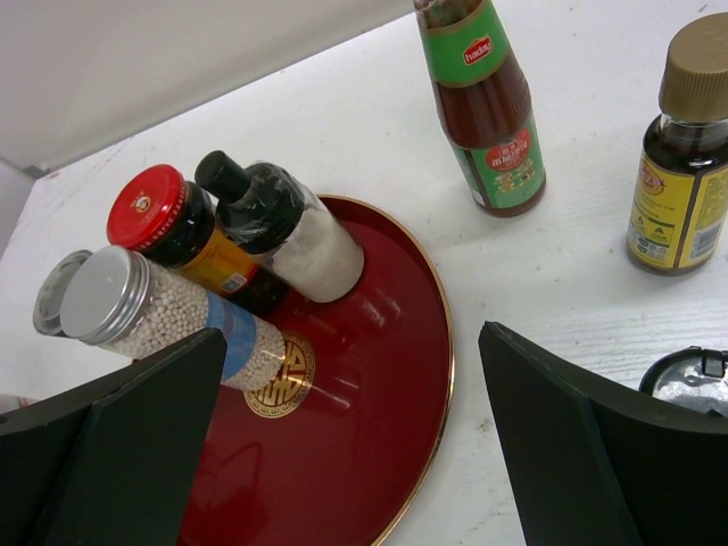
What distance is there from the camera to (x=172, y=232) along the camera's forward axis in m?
0.288

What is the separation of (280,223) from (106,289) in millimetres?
105

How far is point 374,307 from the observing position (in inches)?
13.41

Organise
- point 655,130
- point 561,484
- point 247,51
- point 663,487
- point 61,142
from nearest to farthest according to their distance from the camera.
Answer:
point 663,487 < point 561,484 < point 655,130 < point 247,51 < point 61,142

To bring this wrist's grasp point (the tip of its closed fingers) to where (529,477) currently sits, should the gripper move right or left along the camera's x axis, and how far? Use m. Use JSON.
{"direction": "right", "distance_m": 0.044}

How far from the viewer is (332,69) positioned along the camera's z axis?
49.7 cm

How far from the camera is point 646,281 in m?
0.267

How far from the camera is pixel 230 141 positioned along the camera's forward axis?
52.8 cm

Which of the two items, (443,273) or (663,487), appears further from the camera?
(443,273)

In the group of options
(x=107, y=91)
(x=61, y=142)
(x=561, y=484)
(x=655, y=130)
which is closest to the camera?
(x=561, y=484)

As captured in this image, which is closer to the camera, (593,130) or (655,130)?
(655,130)

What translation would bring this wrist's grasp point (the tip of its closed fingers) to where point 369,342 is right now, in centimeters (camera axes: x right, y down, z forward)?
(0.7, 2.9, 18.2)

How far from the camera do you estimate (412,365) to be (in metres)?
0.307

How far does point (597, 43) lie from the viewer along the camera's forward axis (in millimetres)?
354

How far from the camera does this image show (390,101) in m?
0.432

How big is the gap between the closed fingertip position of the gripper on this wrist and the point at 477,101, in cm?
15.2

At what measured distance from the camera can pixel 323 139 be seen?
0.454m

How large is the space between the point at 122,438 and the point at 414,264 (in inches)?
10.60

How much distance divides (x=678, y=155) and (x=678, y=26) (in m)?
0.223

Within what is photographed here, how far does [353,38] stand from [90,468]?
52.4cm

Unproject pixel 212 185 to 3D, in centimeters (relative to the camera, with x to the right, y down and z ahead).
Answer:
(-8.9, -5.3, 26.0)

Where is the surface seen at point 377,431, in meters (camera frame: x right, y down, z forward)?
(0.007, 0.104, 0.300)

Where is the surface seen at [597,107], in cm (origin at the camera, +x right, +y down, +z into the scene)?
(17.3, -12.6, 33.0)

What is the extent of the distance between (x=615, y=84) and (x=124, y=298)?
36.5 centimetres

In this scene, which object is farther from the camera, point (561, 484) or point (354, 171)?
point (354, 171)

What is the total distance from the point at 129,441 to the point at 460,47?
20.6cm

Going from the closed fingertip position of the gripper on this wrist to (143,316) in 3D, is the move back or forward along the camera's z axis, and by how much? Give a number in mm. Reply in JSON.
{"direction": "forward", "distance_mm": 100}
